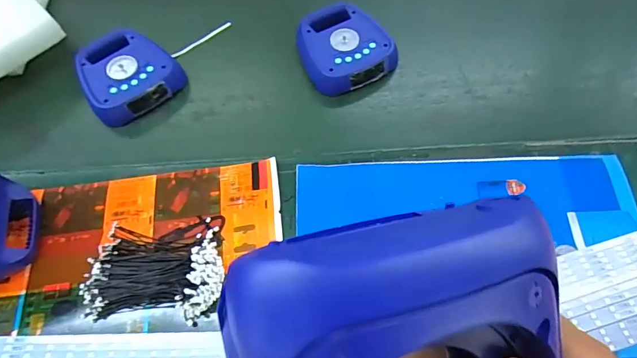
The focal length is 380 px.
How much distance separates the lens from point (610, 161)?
0.57 meters

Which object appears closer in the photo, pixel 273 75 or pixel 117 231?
pixel 117 231

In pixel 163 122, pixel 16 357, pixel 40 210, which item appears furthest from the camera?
pixel 163 122

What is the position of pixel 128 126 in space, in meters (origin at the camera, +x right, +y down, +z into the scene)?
(-0.318, -0.088, 0.653)

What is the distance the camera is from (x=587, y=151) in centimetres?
57.0

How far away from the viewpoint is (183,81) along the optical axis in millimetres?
685

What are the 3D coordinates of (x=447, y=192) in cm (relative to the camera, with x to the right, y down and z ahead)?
(20.0, 2.1, 57.2)

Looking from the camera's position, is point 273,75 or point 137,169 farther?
point 273,75

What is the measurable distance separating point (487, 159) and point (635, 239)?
0.755ft

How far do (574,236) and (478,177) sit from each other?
0.16 meters

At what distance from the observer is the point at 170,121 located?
66.3cm

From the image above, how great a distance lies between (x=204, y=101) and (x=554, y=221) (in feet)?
1.98

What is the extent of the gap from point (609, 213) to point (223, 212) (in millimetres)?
579

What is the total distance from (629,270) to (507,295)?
1.583 feet

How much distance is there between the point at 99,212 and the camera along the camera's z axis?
1.930ft

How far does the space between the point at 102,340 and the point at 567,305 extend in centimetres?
63.0

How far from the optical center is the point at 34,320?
526 millimetres

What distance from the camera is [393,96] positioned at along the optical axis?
64.8 cm

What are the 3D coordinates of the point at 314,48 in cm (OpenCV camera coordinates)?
(-0.5, -22.8, 66.3)

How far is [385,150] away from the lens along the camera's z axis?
599mm

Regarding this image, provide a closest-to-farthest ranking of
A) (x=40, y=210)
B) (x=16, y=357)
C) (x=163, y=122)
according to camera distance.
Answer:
(x=16, y=357) < (x=40, y=210) < (x=163, y=122)

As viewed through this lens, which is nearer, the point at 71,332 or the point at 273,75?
the point at 71,332

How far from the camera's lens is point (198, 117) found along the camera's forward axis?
2.171 feet
